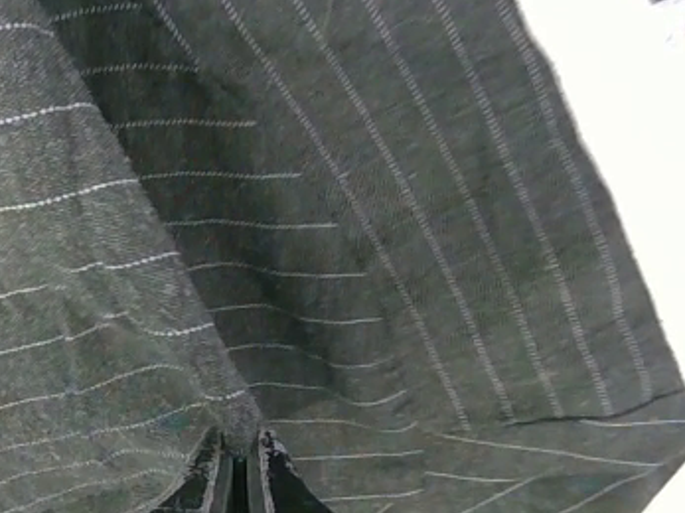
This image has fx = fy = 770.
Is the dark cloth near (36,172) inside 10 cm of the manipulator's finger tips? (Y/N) Y
